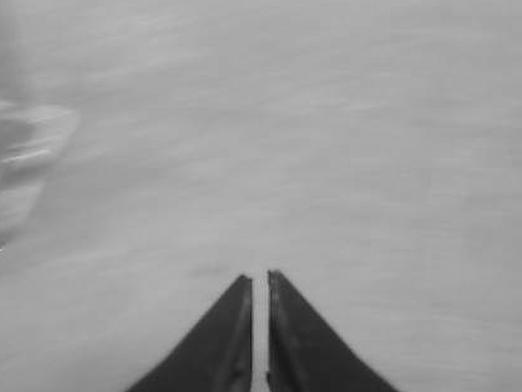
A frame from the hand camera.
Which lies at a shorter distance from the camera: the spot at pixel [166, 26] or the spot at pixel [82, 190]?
spot at pixel [82, 190]

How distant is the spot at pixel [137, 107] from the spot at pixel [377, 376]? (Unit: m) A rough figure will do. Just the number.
0.38

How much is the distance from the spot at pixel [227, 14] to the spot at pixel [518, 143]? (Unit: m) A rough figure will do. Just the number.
0.29

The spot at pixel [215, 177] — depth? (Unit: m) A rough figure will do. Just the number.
0.39

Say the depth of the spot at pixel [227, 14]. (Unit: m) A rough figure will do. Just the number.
0.54

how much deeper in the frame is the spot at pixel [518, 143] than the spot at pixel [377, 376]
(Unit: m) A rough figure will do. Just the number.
0.35

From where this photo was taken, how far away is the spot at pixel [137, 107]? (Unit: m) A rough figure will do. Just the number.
0.43

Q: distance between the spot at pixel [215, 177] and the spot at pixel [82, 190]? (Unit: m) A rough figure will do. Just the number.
0.09

